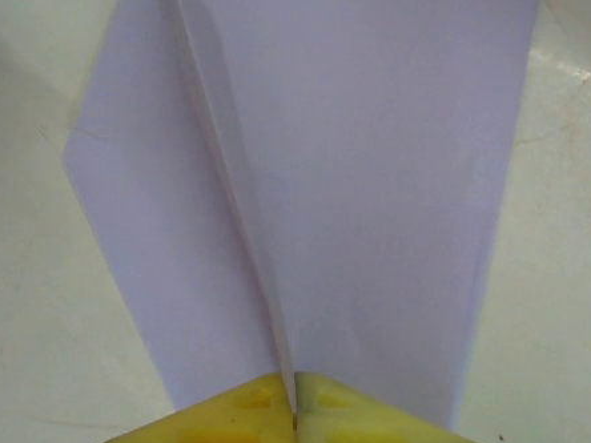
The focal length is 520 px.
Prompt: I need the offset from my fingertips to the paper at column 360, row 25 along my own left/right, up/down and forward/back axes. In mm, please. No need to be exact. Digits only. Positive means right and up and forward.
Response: (14, 58, 48)

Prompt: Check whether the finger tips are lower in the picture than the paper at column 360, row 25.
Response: yes

